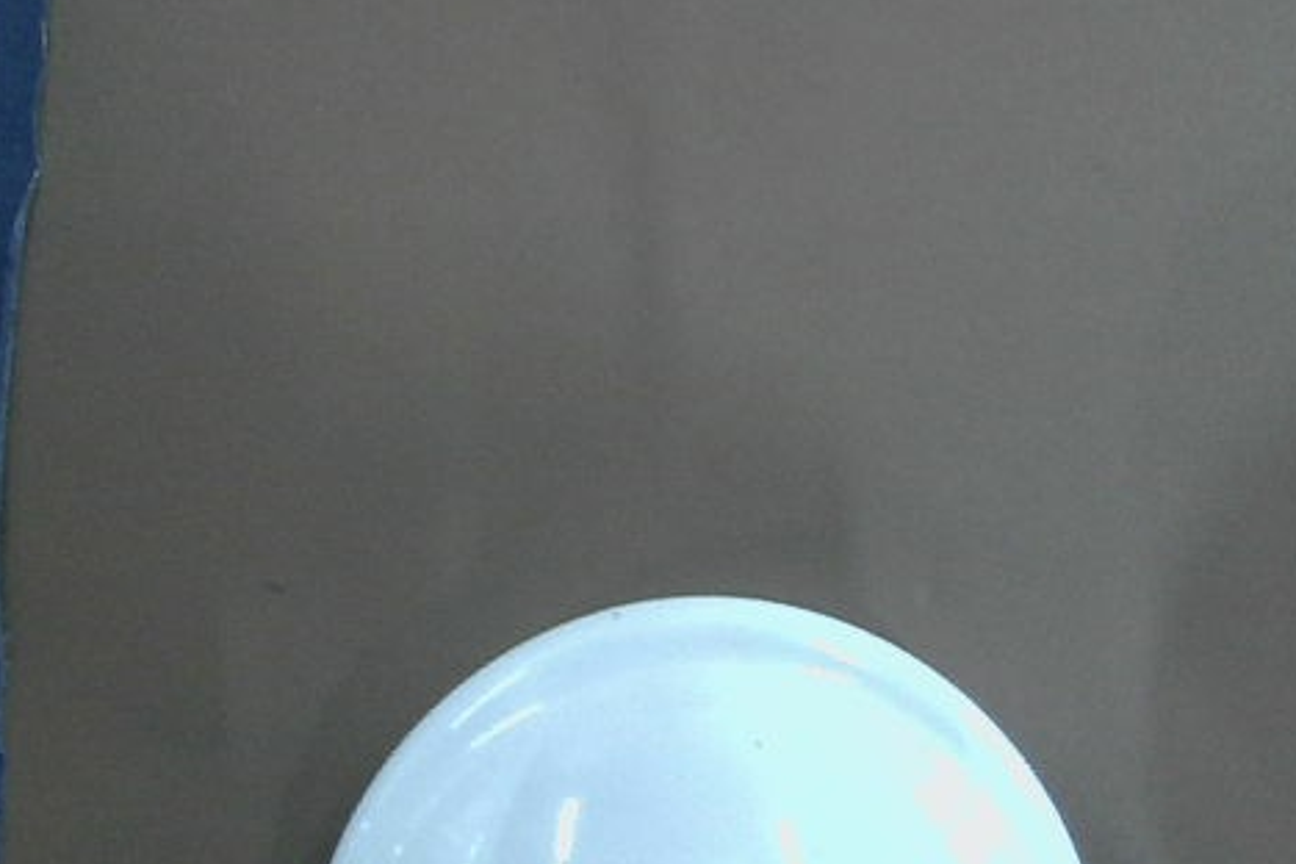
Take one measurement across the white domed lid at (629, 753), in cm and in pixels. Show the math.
Actual size ≈ 8.7 cm
Endpoints: (394, 753), (1017, 753)
Size in the image = 1017 - 394 = 623 px
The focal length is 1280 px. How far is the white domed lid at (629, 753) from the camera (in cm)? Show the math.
Depth = focal length × actual size / size in the image = 1280 × 8.7 / 623 = 17.9 cm
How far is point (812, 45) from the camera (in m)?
0.196
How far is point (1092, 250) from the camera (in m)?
0.194
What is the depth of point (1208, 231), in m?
0.194
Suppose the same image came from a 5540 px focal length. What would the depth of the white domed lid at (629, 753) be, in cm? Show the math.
Depth = focal length × actual size / size in the image = 5540 × 8.7 / 623 = 77.4 cm
